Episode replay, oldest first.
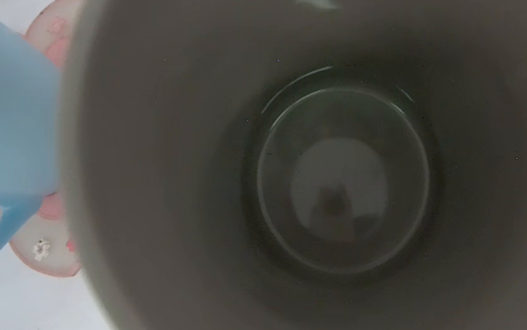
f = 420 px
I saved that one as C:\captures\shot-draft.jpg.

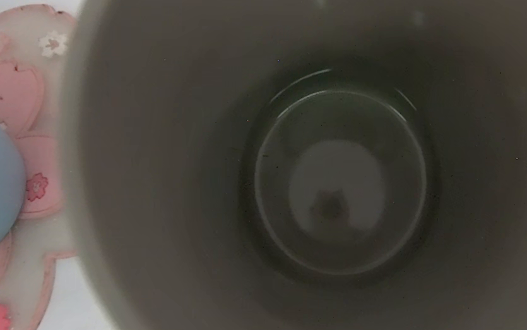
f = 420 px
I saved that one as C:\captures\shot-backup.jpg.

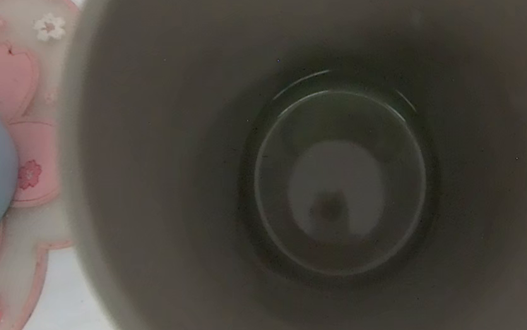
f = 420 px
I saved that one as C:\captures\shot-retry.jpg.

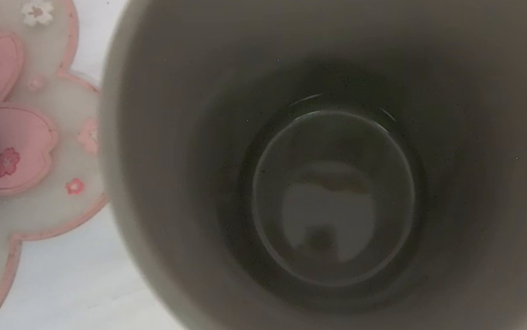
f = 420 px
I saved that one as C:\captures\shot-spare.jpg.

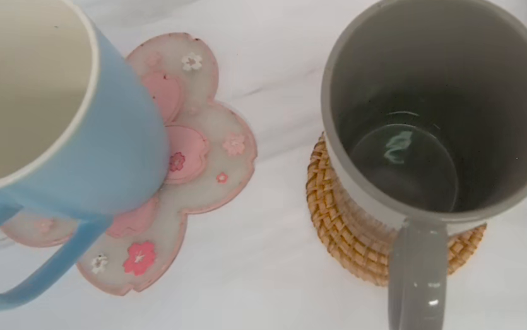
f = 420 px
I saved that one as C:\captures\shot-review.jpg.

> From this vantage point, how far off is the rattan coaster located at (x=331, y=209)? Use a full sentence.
The rattan coaster located at (x=331, y=209) sits 24.4 centimetres from the camera.
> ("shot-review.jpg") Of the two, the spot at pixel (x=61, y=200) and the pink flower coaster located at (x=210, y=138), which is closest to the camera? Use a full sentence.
Of the spot at pixel (x=61, y=200) and the pink flower coaster located at (x=210, y=138), the camera is closer to the spot at pixel (x=61, y=200).
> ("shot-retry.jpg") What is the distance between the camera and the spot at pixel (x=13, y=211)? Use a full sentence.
The range from the camera to the spot at pixel (x=13, y=211) is 20.1 centimetres.
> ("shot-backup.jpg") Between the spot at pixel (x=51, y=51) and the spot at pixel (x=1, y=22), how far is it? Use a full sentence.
distance from the spot at pixel (x=1, y=22) to the spot at pixel (x=51, y=51) is roughly 3.1 centimetres
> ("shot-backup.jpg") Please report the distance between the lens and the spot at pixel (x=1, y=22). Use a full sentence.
The depth of the spot at pixel (x=1, y=22) is 23.0 centimetres.
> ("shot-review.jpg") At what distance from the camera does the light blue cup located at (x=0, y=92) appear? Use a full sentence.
Relative to the camera, the light blue cup located at (x=0, y=92) sits at a depth of 22.4 centimetres.
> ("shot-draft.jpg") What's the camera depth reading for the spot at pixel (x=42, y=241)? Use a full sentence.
The range from the camera to the spot at pixel (x=42, y=241) is 25.3 centimetres.
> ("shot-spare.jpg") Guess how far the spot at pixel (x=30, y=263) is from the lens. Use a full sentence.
The spot at pixel (x=30, y=263) has a depth from the camera of 19.1 centimetres.
